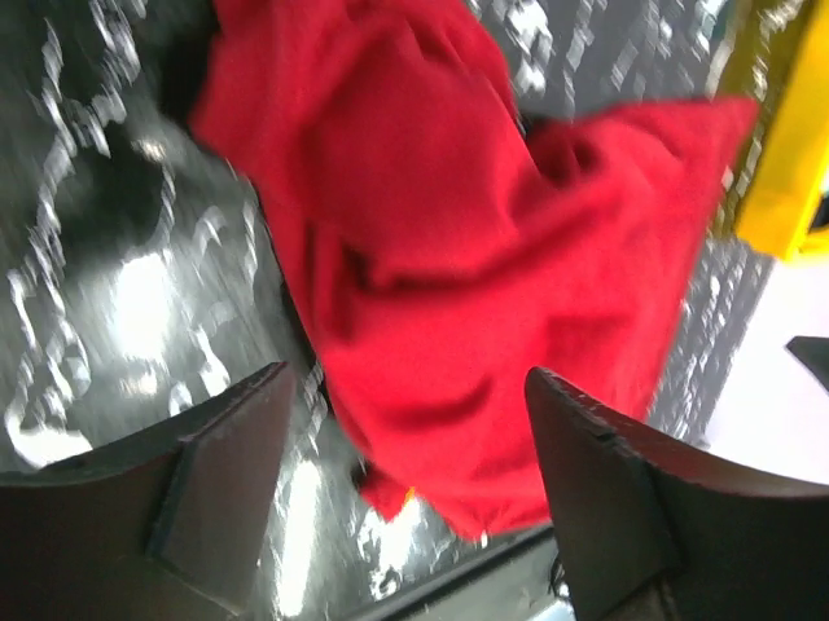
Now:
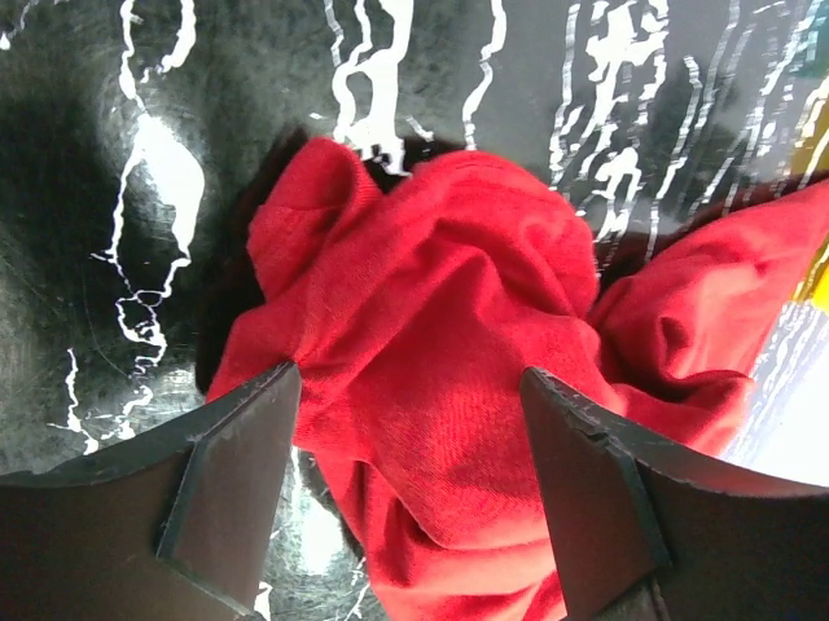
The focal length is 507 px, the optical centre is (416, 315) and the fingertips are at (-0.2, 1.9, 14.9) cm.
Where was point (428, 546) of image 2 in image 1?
[370, 293]
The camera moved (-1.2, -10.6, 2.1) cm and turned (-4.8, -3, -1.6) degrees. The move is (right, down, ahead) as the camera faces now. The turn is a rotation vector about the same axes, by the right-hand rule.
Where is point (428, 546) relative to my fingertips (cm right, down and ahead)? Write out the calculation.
Same point in image 1: (370, 293)
Lens distortion: small
With the camera's turn undone = (370, 293) rotated by (4.8, 3, 1.6) degrees = (398, 249)
Disparity in y = 249 - 546 = -297 px
Pixels from centre = 249 - 315 = -66 px
Depth = (focal length * move down - pixels from centre * move ahead) / disparity = (507 * (-10.6) - (-66) * 2.1) / (-297) = (-5374.2 - (-138.6)) / (-297) = -5235.6 / (-297) = 17.6 cm
Right of the camera = (x - centre x) * depth / focal length = (428 - 416) * 17.6 / 507 = 0.4 cm
Down from the camera = (y - centre y) * depth / focal length = (546 - 315) * 17.6 / 507 = 8.0 cm
From the fingertips = (right, down, depth) - fingertips = (0.4, 8.0, 17.6) - (-0.2, 1.9, 14.9) = (0.6, 6.1, 2.7) cm
Between the fingers? no
